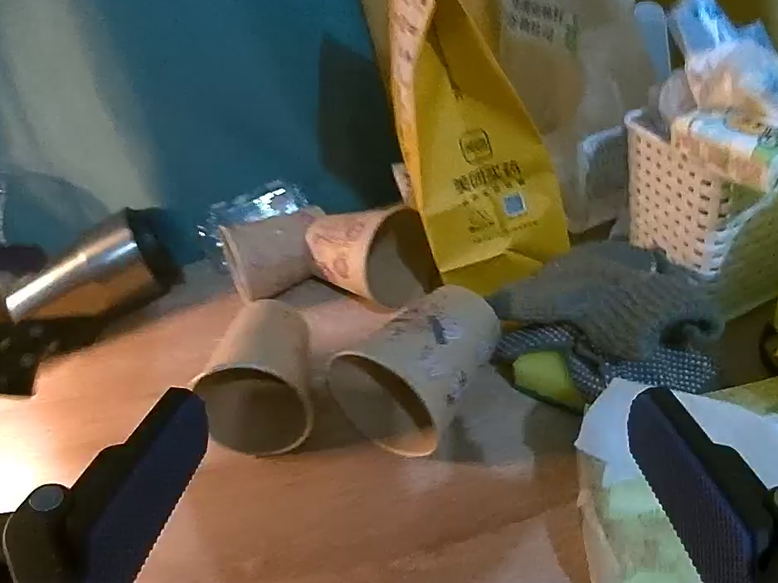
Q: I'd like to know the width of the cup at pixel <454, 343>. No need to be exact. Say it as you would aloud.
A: five centimetres
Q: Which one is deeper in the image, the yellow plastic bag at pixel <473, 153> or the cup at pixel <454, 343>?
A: the yellow plastic bag
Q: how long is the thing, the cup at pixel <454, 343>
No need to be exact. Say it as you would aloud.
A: ten centimetres
